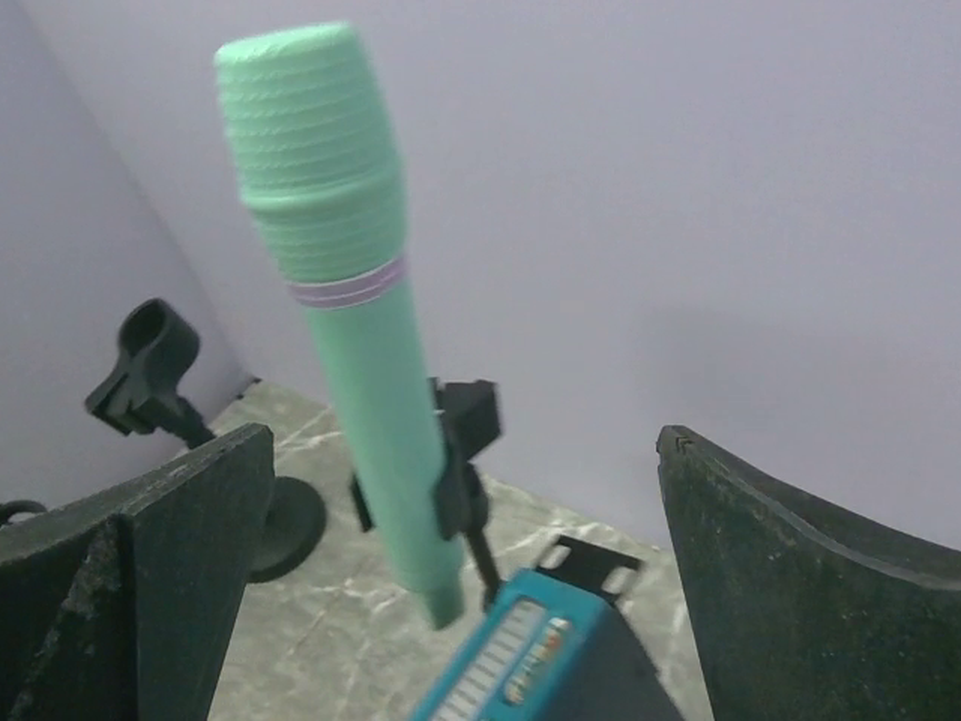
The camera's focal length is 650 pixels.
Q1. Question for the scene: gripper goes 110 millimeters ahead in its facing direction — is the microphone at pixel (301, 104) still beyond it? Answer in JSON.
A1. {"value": false}

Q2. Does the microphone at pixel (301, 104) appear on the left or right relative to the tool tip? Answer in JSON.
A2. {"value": "left"}

